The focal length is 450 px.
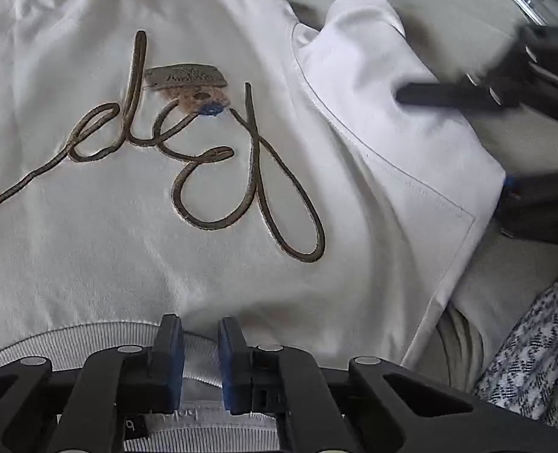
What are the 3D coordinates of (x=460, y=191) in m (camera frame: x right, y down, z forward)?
(0.106, -0.020, 0.244)

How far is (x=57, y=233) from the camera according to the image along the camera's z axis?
16.9 centimetres

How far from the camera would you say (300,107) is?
11.02 inches

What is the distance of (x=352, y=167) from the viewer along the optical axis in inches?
10.47

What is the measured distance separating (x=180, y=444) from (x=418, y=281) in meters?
0.153

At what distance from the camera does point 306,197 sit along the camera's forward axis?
0.749 feet

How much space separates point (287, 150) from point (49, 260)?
0.466 ft

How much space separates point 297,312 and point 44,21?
9.82 inches

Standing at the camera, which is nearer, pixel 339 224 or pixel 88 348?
pixel 88 348

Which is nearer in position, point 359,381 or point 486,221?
point 359,381

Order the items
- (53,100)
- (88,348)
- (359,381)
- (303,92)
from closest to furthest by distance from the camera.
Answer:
(359,381) < (88,348) < (53,100) < (303,92)

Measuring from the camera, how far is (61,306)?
0.150 metres

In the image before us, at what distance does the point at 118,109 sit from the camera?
0.225 metres

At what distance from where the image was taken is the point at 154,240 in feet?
0.597

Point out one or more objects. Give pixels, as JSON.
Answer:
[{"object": "ribbed collar", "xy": [95, 342]}]

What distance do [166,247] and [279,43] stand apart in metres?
0.206

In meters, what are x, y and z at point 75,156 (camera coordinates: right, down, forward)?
(-0.097, -0.034, 0.197)

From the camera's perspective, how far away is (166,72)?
0.253 metres
